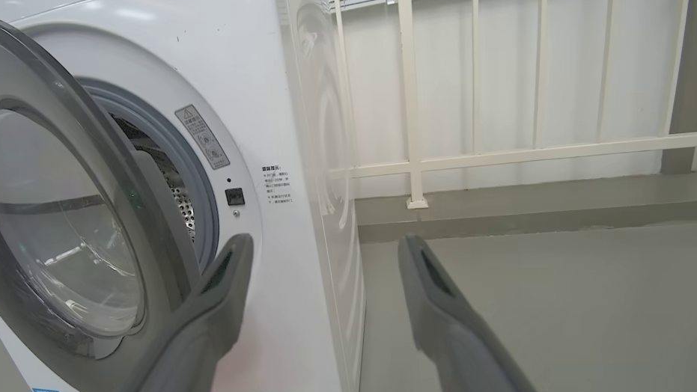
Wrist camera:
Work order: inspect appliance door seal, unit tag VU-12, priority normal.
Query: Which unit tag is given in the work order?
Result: The unit tag in the work order is VU-12.
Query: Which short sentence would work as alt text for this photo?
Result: A two-fingered gripper is in front of an open front-loading washing machine beside a white railing.
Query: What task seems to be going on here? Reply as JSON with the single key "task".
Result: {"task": "possibly loading, unloading or closing a washing machine"}
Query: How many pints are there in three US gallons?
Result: There are 24 pints in three US gallons.
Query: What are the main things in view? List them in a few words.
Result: Washing machine, gripper fingers, railing, wall, grey floor
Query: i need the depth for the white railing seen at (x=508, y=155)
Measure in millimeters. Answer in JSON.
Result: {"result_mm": 1316}
